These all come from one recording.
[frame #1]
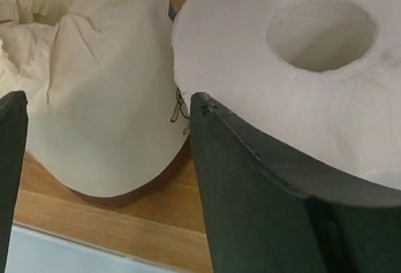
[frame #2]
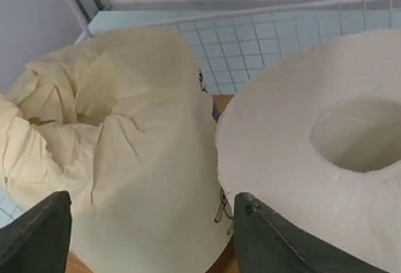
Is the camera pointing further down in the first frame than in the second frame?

yes

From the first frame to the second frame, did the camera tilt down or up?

up

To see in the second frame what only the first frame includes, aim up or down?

down

